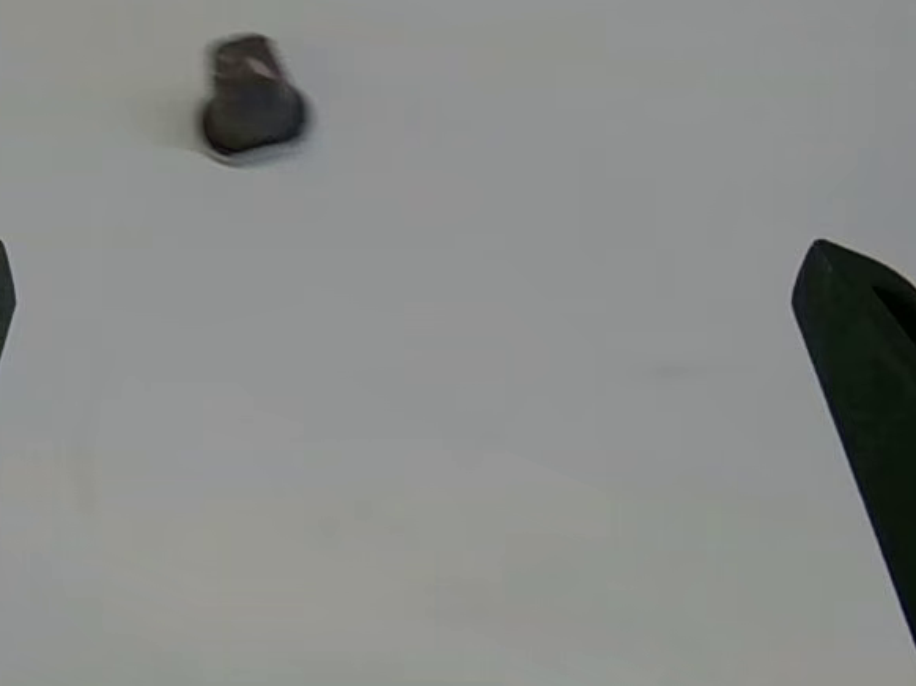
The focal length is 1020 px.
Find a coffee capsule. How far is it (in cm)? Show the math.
Pixel: (249, 99)
Opposite edges: (230, 36), (261, 149)
Size in pixels = √((261 - 230)² + (149 - 36)²) = 117 px
Real size ≈ 3.3 cm
Distance = focal length × real size / size in pixels = 1020 × 3.3 / 117 = 28.8 cm
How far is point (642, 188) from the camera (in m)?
0.290
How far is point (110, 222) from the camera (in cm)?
29.1
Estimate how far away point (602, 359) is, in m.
0.260
